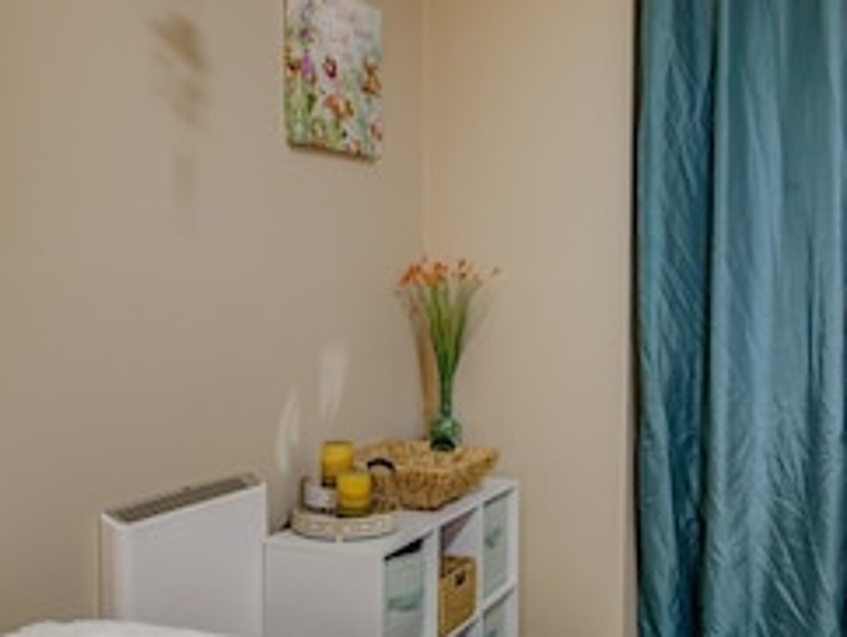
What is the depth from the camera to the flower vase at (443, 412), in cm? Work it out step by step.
Edges: (438, 363), (437, 451)
Real size across the view ≈ 25.9 cm
Apparent size = sqrt((438 - 437)^2 + (451 - 363)^2) = 88 px
Focal length ≈ 940 px
Distance from the camera = focal length * real size / apparent size = 940 * 25.9 / 88 = 276.7 cm
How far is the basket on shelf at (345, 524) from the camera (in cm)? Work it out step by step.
Edges: (287, 524), (396, 527)
Real size across the view ≈ 24.9 cm
Apparent size = sqrt((396 - 287)^2 + (527 - 524)^2) = 109 px
Distance from the camera = focal length * real size / apparent size = 940 * 24.9 / 109 = 214.7 cm
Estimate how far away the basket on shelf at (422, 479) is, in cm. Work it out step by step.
Edges: (361, 457), (498, 457)
Real size across the view ≈ 35.0 cm
Apparent size = 498 - 361 = 137 px
Distance from the camera = focal length * real size / apparent size = 940 * 35.0 / 137 = 240.1 cm
